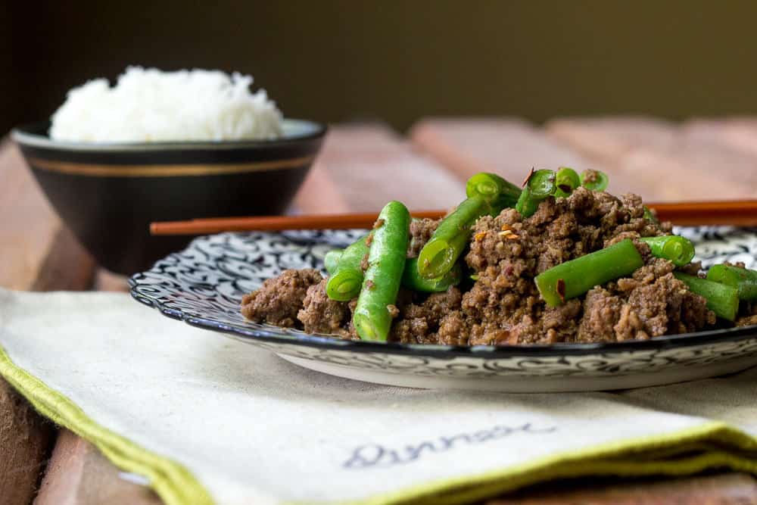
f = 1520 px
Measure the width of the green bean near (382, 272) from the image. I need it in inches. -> 0.4 inches
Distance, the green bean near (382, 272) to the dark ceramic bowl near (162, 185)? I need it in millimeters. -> 175 millimeters
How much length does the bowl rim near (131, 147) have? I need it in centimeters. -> 12.8 centimeters
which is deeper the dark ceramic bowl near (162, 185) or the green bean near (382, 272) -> the dark ceramic bowl
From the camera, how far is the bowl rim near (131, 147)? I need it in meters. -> 0.608 meters
